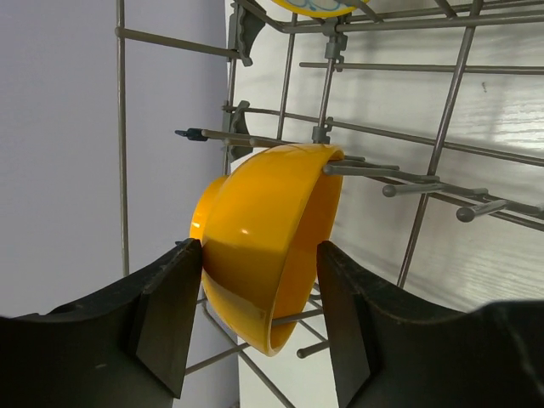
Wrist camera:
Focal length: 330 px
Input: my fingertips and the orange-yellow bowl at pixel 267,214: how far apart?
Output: About 1.0 in straight-line.
